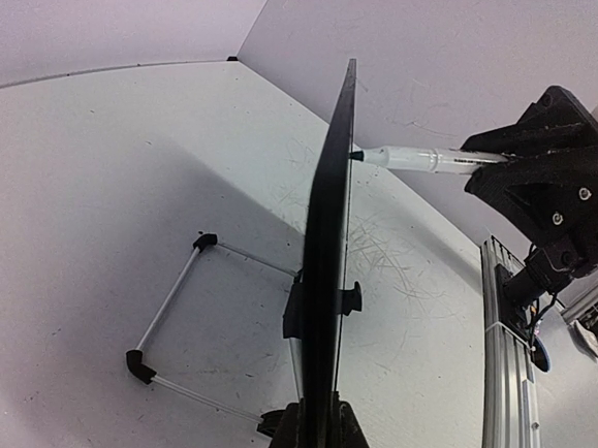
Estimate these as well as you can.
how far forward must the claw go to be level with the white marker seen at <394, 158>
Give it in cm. 6 centimeters
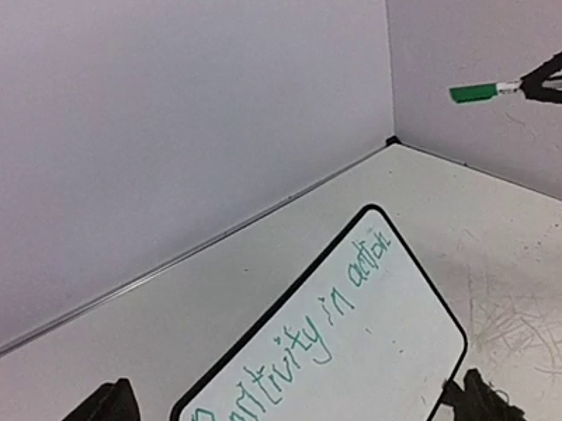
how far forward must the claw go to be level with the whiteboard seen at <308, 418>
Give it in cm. 16 centimeters
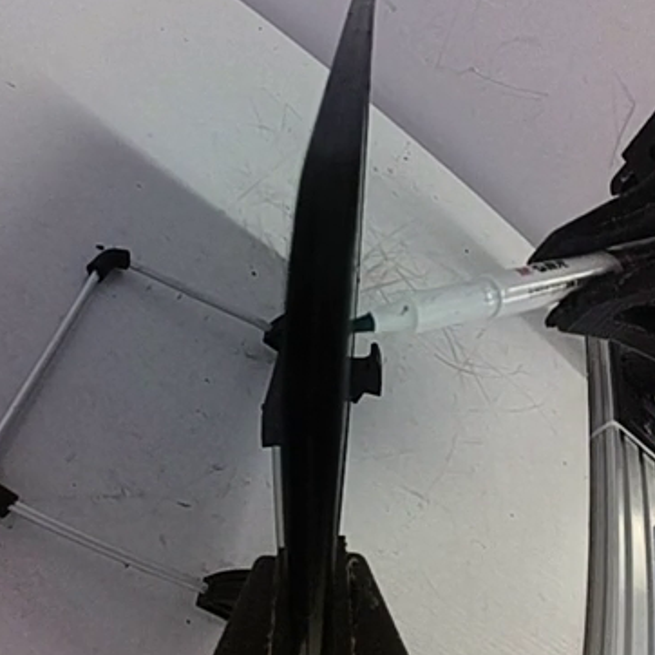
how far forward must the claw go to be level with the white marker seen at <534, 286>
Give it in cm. 5 centimeters
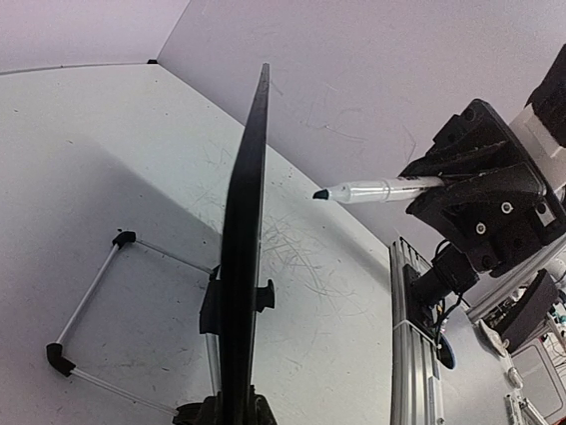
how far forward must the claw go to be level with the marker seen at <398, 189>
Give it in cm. 6 centimeters
